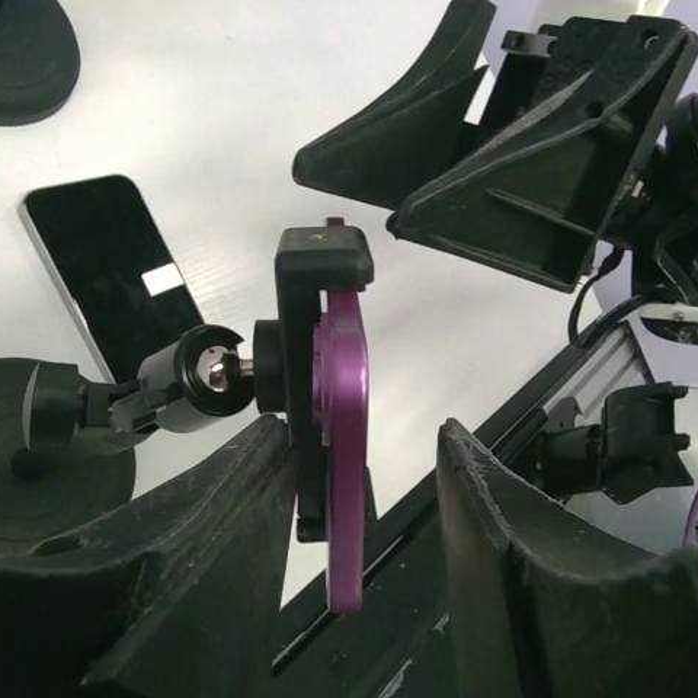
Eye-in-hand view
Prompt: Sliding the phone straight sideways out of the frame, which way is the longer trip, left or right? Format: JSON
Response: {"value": "right"}

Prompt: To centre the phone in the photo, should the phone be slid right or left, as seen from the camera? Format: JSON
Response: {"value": "right"}

